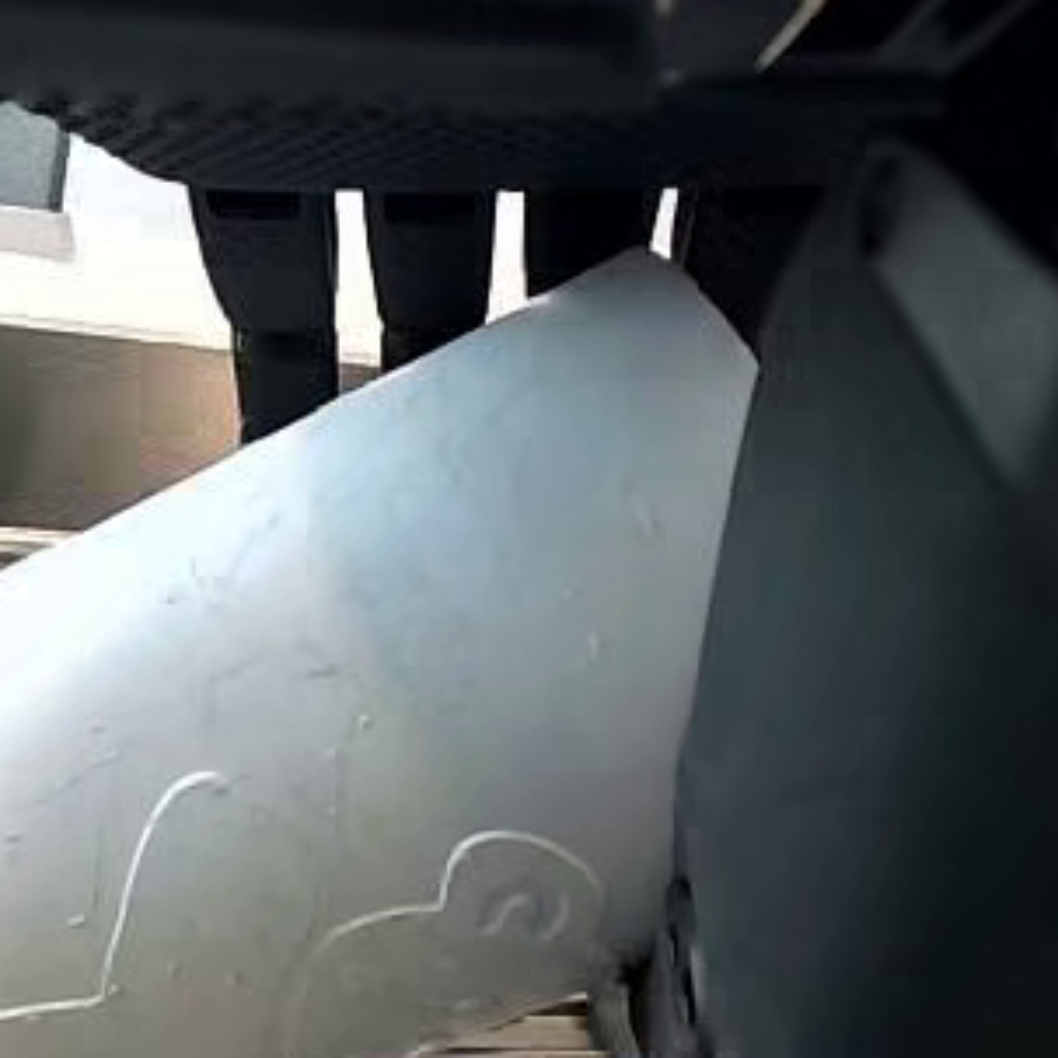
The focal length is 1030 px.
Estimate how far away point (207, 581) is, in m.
0.098
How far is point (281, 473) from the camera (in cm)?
9.5
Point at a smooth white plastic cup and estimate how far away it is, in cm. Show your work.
Position in the image: (242, 714)
Endpoints: (166, 490), (445, 1038)
Span in pixels = sqrt((445 - 166)^2 + (1038 - 490)^2) = 615 px
True span: about 5.9 cm
Distance = focal length * true span / span in pixels = 1030 * 5.9 / 615 = 9.9 cm
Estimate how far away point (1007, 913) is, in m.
0.050
